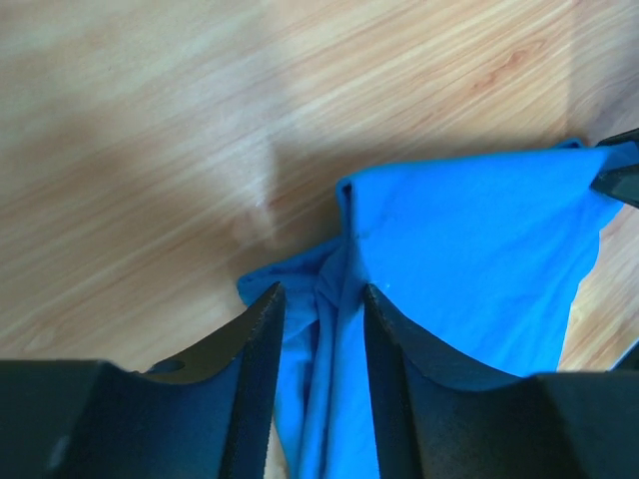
The forward distance from the fingertips along the approach axis to the blue cloth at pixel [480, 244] is 0.051 m.
To bring the tool in line with the blue cloth, nudge it right.
